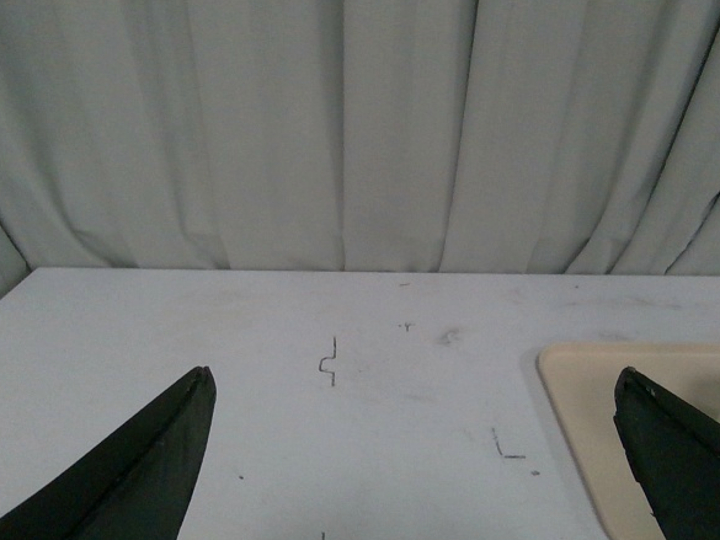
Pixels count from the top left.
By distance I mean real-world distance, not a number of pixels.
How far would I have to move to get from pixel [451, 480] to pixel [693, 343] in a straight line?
About 30.4 centimetres.

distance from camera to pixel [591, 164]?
About 52.8 centimetres.

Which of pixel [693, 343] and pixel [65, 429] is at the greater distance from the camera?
Pixel [693, 343].

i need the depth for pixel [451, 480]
About 36.7 centimetres.

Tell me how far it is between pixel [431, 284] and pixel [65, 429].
About 39.7 centimetres.

